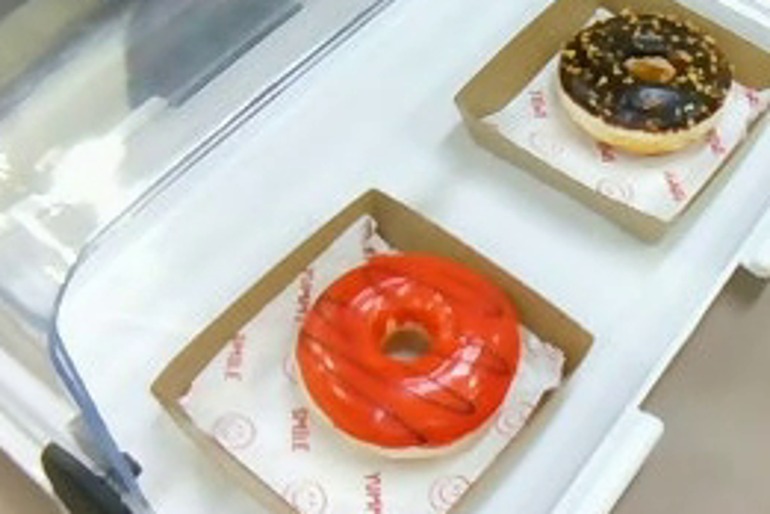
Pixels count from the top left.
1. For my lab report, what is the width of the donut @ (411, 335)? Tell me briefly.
The true width of the donut @ (411, 335) is 3.5 in.
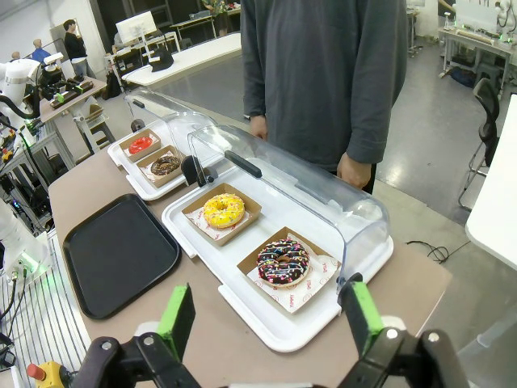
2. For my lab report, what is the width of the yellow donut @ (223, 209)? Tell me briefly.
The true width of the yellow donut @ (223, 209) is 3.6 in.
